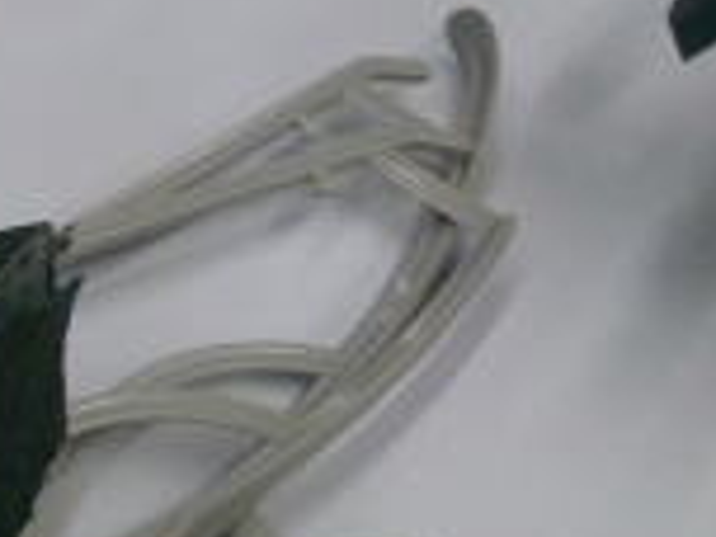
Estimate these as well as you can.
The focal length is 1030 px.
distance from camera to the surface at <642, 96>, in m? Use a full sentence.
Measured from the camera, the surface at <642, 96> is 0.430 m away.
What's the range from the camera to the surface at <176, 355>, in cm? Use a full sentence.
Seen from the camera, the surface at <176, 355> lies at a depth of 31.1 cm.
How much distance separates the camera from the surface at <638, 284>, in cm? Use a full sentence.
The distance between the lens and the surface at <638, 284> is 36.5 cm.
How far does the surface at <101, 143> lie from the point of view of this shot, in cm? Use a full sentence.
The distance from the camera to the surface at <101, 143> is 36.1 cm.
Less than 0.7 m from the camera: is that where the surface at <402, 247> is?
Yes
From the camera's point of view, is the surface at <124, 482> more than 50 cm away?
No
